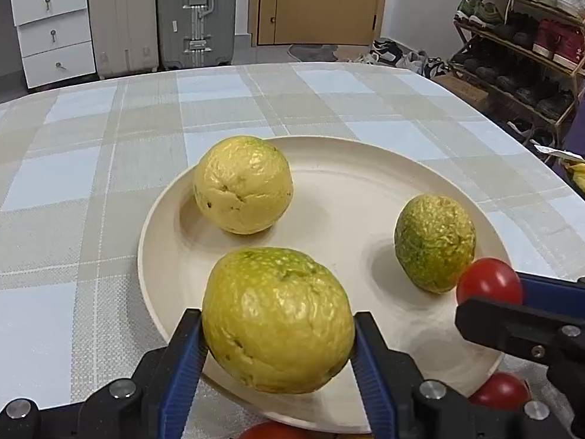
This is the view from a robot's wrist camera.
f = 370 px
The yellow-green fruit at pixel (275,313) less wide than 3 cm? no
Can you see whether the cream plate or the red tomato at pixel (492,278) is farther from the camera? the cream plate
